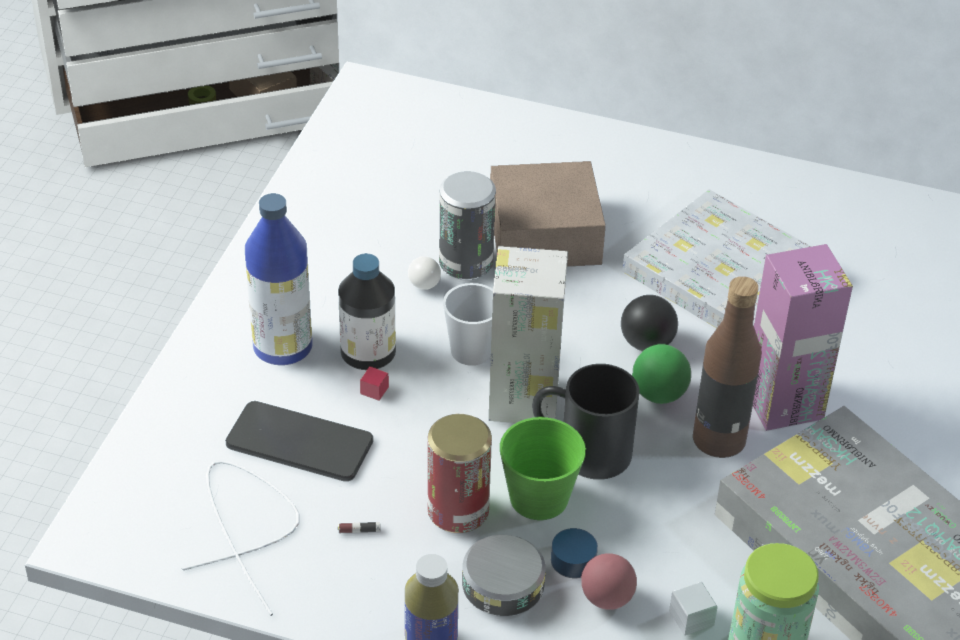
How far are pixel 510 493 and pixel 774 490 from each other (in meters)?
0.277

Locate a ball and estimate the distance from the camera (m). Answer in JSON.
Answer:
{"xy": [662, 374], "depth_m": 2.100}

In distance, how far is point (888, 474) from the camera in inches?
78.71

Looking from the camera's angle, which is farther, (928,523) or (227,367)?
(227,367)

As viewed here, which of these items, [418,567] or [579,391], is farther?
[579,391]

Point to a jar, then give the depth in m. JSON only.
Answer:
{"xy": [775, 595], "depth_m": 1.788}

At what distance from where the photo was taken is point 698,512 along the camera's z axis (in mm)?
2032

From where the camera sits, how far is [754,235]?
7.586ft

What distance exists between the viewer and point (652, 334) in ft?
7.091

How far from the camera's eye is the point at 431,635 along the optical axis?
1848 mm

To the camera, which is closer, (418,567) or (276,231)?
(418,567)

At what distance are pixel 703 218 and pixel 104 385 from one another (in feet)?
3.780

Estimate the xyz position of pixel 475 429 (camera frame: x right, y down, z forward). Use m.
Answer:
(-0.005, 0.112, 1.946)

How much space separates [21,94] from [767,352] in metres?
1.976

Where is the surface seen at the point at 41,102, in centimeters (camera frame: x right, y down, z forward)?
(-82.6, -41.0, 356.8)

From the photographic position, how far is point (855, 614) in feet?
6.192

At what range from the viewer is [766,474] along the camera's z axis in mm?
1995

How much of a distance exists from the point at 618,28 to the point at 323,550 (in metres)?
0.827

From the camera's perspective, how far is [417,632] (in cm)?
185.0
